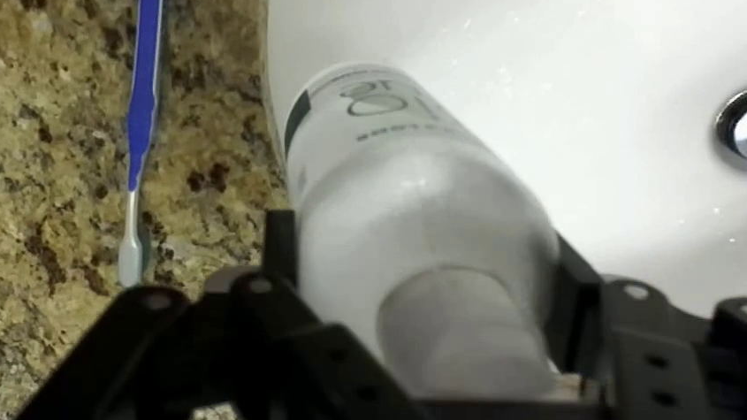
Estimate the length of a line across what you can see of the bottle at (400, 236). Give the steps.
Real size ≈ 5.4 cm
Opposite edges: (298, 253), (546, 214)
Size in pixels = √((546 − 298)² + (253 − 214)²) = 251 px
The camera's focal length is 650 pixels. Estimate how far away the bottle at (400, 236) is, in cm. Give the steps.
Depth = focal length × real size ÷ size in pixels = 650 × 5.4 ÷ 251 = 14.0 cm
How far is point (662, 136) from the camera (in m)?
0.27
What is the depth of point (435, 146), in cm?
14.0
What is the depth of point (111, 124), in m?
0.29
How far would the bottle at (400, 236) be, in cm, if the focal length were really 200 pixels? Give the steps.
Depth = focal length × real size ÷ size in pixels = 200 × 5.4 ÷ 251 = 4.3 cm
